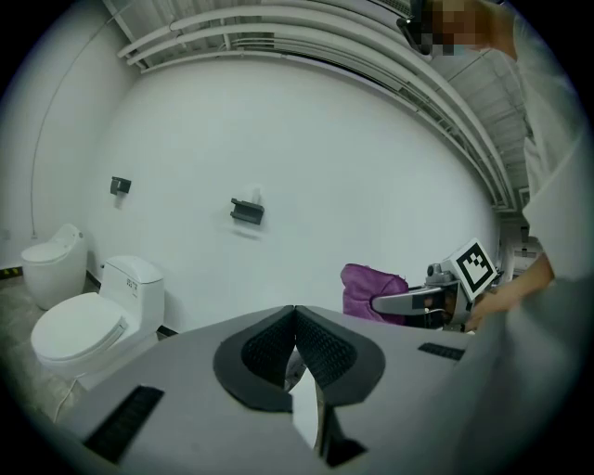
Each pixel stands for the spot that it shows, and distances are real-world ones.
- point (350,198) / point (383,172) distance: 0.360 m.
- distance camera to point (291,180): 0.776 m.
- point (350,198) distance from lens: 0.818 m.
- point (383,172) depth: 0.837 m.
